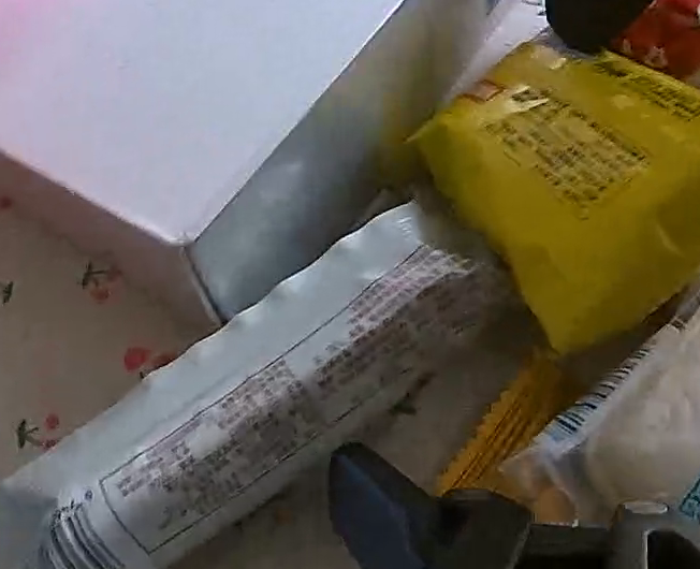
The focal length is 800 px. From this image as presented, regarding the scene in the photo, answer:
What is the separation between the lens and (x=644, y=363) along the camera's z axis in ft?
0.448

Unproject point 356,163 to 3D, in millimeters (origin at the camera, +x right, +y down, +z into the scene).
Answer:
(2, -27, 181)

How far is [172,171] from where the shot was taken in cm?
21.2

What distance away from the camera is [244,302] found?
16.8 cm

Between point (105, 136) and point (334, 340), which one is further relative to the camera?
point (105, 136)

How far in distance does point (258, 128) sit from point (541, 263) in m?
0.099

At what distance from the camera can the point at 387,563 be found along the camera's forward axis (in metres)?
0.115

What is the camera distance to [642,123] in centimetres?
14.7

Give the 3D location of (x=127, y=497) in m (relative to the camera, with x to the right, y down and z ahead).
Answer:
(-0.040, 0.040, 0.141)

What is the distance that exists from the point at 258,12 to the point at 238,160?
59 mm

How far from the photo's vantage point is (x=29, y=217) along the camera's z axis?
8.49 inches

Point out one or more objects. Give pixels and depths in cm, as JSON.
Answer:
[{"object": "yellow packet", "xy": [589, 190], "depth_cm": 14.6}, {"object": "long white snack bar", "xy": [213, 413], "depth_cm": 14.7}]

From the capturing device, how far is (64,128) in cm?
22.6

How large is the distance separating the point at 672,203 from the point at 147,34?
174 millimetres

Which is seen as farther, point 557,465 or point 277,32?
point 277,32

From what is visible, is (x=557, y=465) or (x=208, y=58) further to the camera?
(x=208, y=58)

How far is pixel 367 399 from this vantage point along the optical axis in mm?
156

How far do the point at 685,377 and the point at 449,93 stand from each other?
0.104 m
